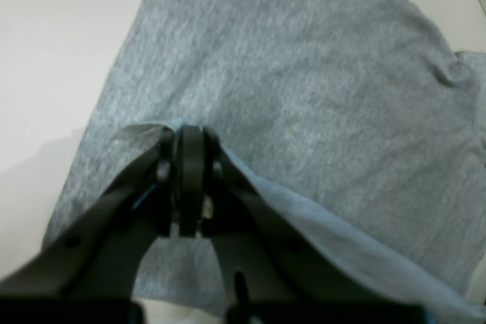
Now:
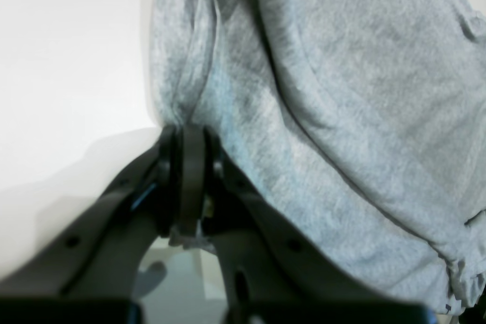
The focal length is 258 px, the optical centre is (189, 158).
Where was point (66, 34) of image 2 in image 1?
[57, 143]
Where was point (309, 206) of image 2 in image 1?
hidden
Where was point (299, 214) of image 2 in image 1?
hidden
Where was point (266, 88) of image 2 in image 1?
hidden
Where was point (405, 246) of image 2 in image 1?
hidden
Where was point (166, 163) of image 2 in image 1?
on the gripper
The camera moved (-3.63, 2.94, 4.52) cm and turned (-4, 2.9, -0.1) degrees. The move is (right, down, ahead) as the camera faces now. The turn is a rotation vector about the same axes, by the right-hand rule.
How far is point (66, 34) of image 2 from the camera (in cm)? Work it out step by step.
In image 1: (57, 143)
Lens distortion: small
With the camera's turn undone = (57, 143) rotated by (4, -2.9, 0.1) degrees = (39, 124)
Disparity in y = 124 − 34 = 90 px
Pixels from centre = 124 − 158 = -34 px
Depth = (focal length × move down − pixels from centre × move ahead) / disparity = (258 × 2.94 − (-34) × 4.52) / 90 = (758.52 − (-153.68)) / 90 = 912.2 / 90 = 10.1 cm
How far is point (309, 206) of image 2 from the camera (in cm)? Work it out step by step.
In image 1: hidden, so can't triangulate
Depth ≈ 15.5 cm
